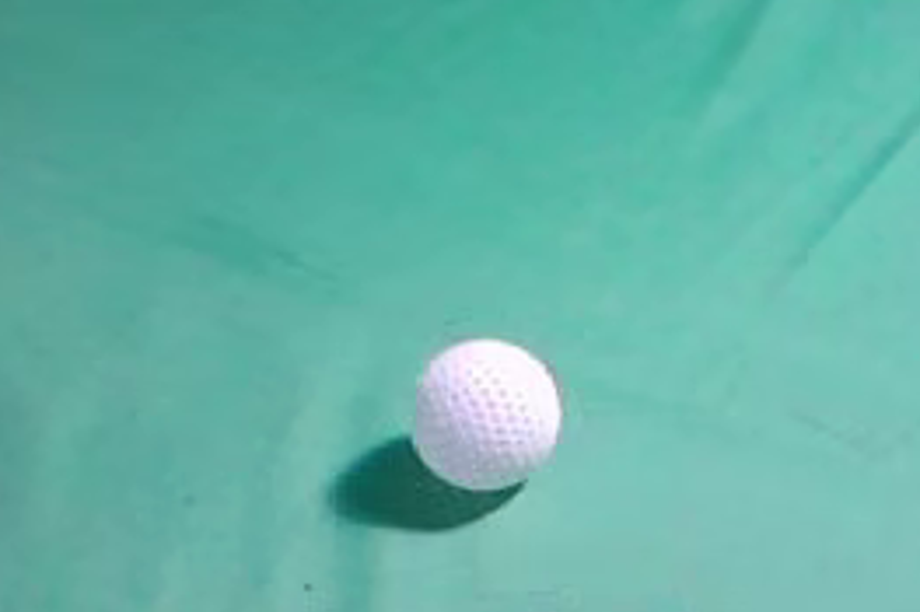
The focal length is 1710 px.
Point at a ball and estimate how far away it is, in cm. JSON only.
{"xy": [487, 407], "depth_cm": 44.5}
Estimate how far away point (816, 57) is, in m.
0.648
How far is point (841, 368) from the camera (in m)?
0.497
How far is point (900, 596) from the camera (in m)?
0.423
